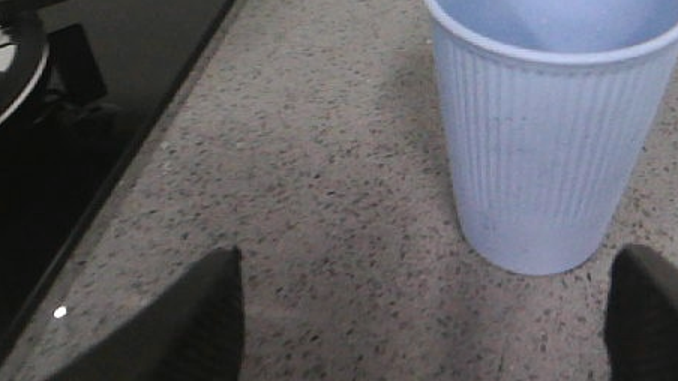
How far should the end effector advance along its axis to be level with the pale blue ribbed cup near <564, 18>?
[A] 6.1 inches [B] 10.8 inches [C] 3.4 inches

[A] 6.1 inches

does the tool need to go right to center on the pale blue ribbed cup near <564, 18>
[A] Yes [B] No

[A] Yes

